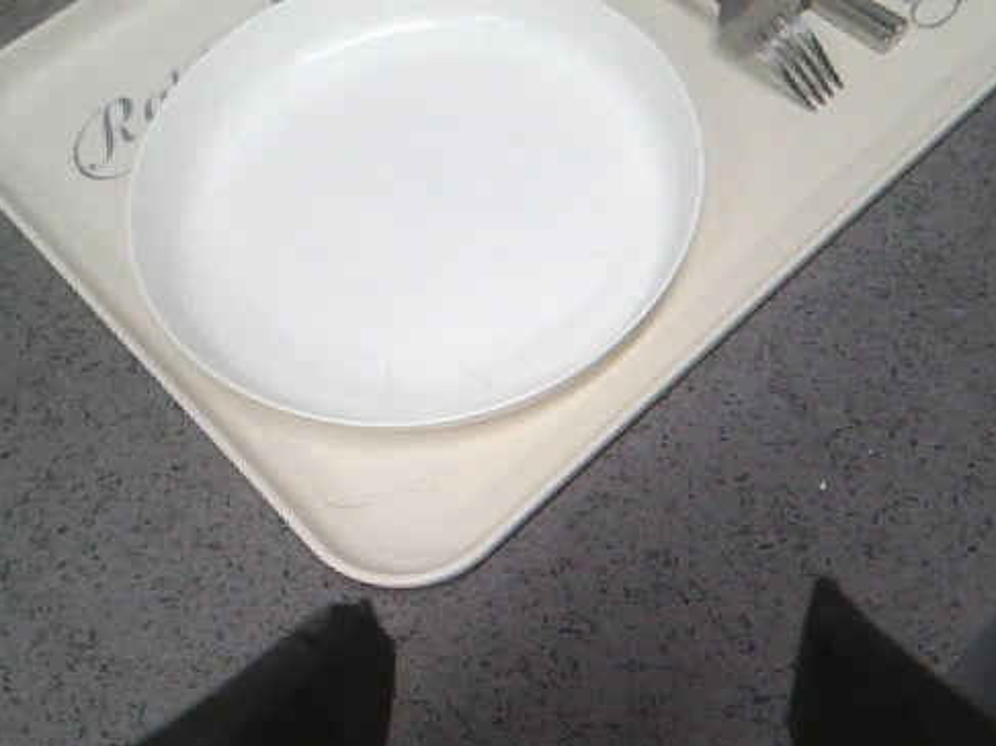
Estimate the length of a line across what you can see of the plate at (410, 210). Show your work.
Real size ~ 18.2 cm
Edge pixels: (128, 213), (697, 213)
Size in pixels = 697 - 128 = 569 px
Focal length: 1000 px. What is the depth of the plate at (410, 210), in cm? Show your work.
Depth = focal length * real size / size in pixels = 1000 * 18.2 / 569 = 32.0 cm
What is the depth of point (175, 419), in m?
0.31
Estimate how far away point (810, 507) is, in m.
0.29
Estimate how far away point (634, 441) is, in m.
0.30
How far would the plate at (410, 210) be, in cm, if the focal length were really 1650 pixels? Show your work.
Depth = focal length * real size / size in pixels = 1650 * 18.2 / 569 = 52.8 cm
